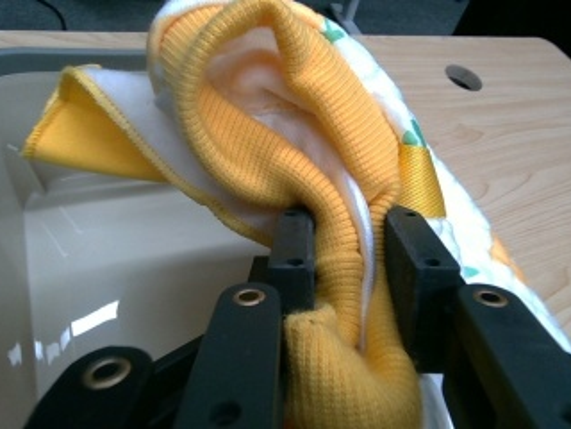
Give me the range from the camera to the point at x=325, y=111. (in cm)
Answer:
The camera is 9.5 centimeters from the point at x=325, y=111.
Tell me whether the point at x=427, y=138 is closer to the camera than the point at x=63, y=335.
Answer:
No.
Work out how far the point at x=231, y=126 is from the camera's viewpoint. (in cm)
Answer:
I'd say 9.9 centimeters.
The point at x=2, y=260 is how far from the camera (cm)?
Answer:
Its depth is about 19.4 centimeters.
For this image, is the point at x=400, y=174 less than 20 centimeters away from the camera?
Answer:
Yes.
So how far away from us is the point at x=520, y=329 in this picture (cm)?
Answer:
Roughly 5.9 centimeters.
